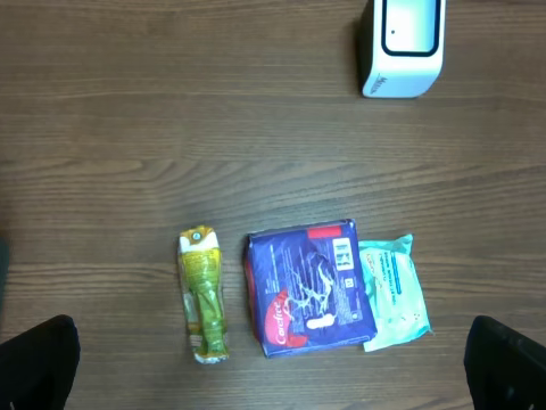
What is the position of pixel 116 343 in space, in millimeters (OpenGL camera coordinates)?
(-173, -153, -402)

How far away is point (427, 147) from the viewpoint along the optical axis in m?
0.49

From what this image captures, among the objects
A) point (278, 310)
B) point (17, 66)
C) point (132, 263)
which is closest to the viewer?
point (278, 310)

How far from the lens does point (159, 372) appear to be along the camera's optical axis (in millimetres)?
401

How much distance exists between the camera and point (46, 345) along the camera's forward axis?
8.2 cm

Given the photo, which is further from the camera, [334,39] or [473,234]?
[334,39]

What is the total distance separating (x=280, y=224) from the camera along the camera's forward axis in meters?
0.45

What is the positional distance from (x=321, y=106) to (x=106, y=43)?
0.29 metres

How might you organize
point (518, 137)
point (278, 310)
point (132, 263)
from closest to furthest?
point (278, 310) → point (132, 263) → point (518, 137)

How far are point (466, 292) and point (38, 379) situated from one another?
48.5 cm

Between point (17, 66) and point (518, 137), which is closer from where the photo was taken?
point (17, 66)

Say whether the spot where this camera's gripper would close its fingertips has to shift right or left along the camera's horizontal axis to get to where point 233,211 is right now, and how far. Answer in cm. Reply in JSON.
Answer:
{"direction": "left", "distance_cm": 4.5}

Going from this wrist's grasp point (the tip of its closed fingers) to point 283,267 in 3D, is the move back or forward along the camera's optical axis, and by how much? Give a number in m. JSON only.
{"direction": "forward", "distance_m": 0.287}

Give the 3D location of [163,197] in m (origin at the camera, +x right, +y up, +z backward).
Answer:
(-0.131, 0.009, -0.439)

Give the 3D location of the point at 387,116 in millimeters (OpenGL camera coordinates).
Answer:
(152, 118, -494)

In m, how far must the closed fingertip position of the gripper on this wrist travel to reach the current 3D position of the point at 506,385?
0.05

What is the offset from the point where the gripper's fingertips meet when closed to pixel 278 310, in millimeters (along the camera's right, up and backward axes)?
(8, -72, -277)

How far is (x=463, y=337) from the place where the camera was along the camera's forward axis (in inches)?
17.63

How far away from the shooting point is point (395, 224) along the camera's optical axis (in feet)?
1.53

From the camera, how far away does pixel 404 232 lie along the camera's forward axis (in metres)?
0.47

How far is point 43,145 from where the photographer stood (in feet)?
1.43

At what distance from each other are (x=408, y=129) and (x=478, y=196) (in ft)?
0.41

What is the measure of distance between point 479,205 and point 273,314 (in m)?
0.31

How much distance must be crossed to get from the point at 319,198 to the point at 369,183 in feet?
0.23

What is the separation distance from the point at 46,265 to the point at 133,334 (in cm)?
12.6

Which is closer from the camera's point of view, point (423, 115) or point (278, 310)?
point (278, 310)

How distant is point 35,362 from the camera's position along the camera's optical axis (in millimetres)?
79
